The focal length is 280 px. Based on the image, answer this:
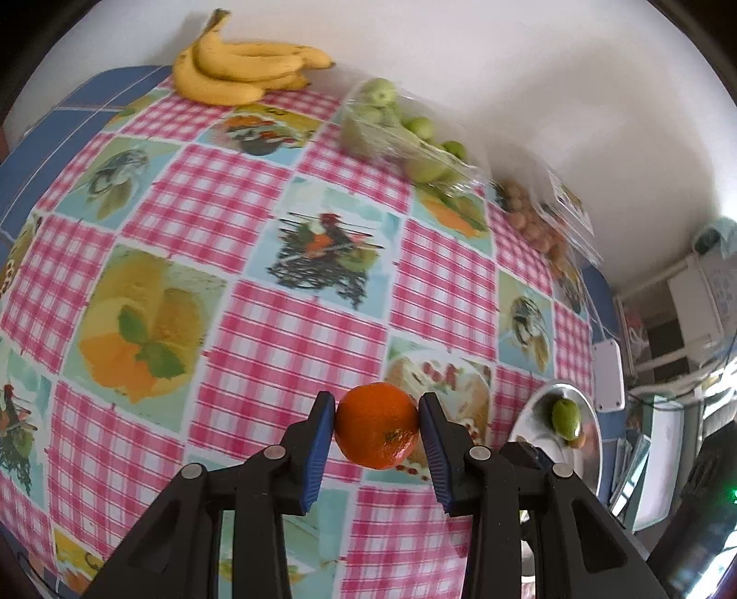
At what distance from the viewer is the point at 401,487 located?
0.614 feet

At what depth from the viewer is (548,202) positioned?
289 millimetres

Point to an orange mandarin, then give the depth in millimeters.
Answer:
(377, 425), 105 millimeters

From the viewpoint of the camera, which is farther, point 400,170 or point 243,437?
point 400,170

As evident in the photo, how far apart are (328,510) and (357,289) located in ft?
0.55

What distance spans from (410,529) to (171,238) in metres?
0.29

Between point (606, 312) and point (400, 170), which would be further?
point (606, 312)

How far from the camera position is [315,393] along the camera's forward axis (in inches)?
7.37

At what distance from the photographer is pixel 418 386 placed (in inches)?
8.66

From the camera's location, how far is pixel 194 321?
16.6 cm

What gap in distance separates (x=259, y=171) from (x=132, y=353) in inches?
7.51

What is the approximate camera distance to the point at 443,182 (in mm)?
279

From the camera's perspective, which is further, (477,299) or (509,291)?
(509,291)

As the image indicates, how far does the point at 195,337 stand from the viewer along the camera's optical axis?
164 mm

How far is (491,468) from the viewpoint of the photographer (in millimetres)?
67

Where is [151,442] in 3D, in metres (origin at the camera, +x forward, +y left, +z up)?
(0.129, 0.143, -0.076)

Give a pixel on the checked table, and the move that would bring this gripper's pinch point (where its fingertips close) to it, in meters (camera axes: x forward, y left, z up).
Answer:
[295, 331], offset (0.064, 0.055, 0.030)

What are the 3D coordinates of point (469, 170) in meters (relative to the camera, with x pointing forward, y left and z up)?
(0.266, -0.105, 0.169)

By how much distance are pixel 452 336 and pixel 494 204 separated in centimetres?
24.5
